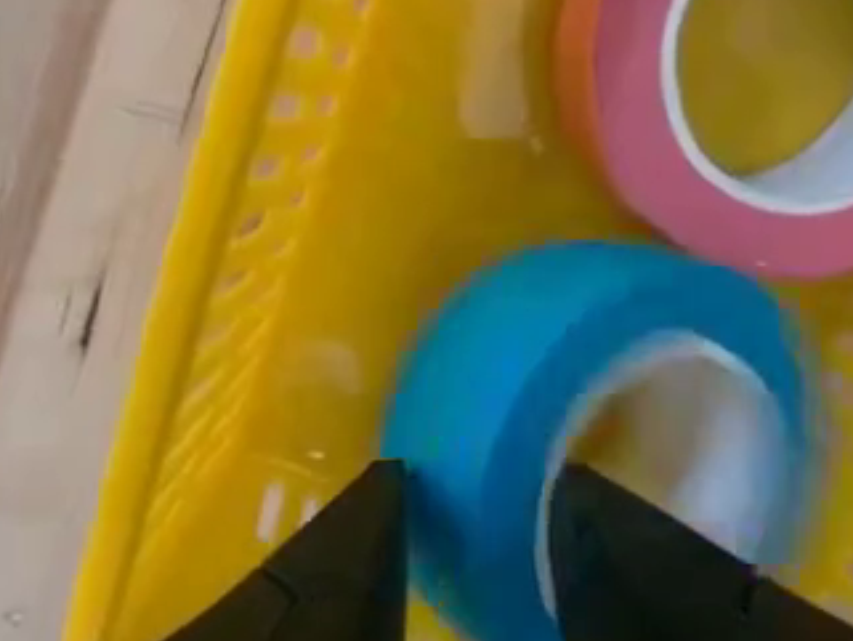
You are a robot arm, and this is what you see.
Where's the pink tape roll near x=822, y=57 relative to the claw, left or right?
Right
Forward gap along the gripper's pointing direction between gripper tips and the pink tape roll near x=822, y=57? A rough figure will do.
4cm
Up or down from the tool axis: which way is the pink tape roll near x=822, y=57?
Up
